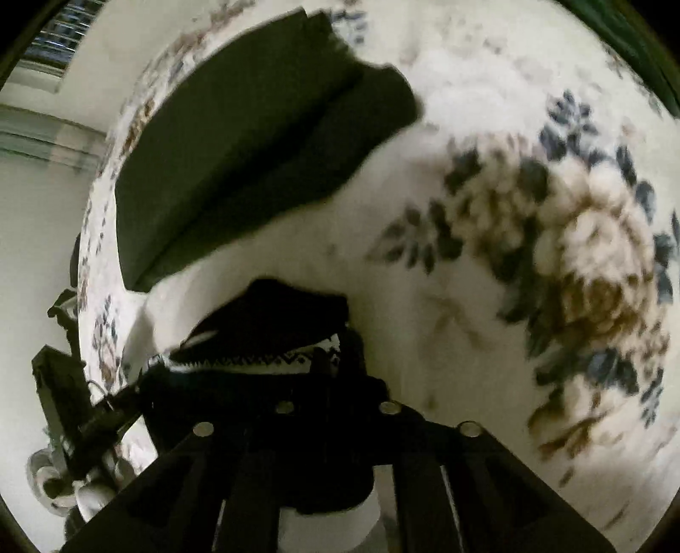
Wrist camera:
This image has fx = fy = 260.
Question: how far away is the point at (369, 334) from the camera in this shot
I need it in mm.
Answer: approximately 150 mm

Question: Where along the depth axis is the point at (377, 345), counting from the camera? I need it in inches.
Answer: approximately 5.9 in

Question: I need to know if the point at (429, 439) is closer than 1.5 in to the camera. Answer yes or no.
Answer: no

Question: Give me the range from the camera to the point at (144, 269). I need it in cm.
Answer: approximately 24.0 cm

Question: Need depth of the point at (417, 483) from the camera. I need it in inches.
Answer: approximately 2.0 in

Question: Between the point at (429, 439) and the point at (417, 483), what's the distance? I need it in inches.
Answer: approximately 0.8 in

